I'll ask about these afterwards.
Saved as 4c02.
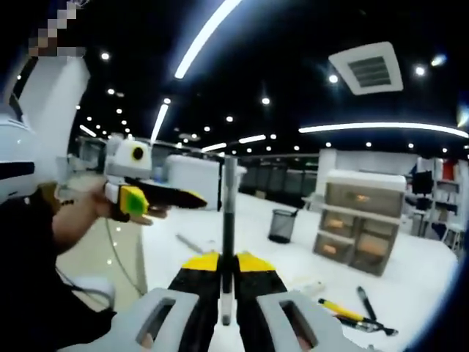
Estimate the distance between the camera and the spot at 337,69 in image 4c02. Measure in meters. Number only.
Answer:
1.19
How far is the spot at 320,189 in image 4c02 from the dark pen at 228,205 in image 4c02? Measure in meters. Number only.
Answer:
5.59
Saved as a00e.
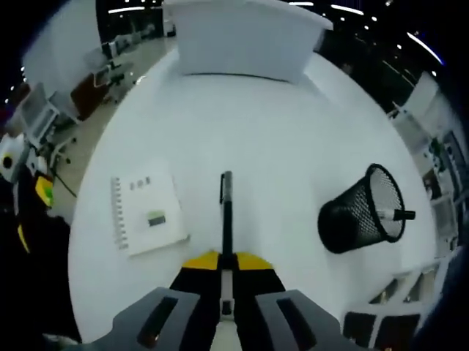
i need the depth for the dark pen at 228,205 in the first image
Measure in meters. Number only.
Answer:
0.11
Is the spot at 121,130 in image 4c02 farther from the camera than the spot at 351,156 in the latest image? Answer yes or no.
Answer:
yes
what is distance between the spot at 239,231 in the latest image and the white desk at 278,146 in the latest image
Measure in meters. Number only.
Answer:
0.15
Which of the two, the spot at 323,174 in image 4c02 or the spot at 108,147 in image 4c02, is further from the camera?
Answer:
spot at 323,174 in image 4c02
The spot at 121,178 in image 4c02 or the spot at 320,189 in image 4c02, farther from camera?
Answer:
spot at 320,189 in image 4c02
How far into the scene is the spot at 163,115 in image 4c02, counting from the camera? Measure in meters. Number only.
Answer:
4.22
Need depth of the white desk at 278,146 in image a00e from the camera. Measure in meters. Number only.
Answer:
0.24
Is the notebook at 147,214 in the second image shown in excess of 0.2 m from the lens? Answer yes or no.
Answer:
no
